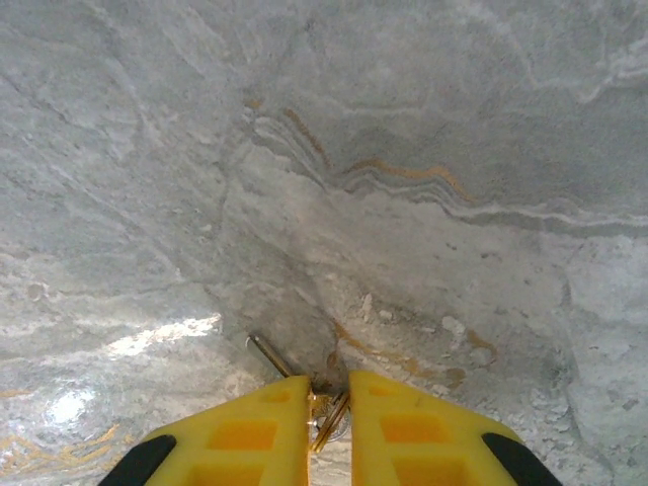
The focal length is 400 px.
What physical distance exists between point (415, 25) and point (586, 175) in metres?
0.05

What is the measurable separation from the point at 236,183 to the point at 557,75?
2.60 inches

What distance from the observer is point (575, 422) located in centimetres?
10.0

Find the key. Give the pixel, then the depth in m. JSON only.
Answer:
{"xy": [333, 415], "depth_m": 0.097}

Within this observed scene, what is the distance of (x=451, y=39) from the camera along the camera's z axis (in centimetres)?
7.3

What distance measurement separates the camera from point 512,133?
0.08 m

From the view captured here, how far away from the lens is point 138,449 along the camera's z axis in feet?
0.20

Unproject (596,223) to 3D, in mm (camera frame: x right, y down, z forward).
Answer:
(58, -4, 84)

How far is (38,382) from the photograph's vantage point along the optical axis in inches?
3.66

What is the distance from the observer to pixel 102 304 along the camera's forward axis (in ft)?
0.29

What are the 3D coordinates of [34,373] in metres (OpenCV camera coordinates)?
(-0.069, 0.031, 0.092)

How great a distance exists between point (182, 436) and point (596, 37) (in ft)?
0.34

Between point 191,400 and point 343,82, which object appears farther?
point 191,400

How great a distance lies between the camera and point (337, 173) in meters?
0.08

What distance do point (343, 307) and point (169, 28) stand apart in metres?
0.07

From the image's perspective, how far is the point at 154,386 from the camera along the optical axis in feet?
0.31
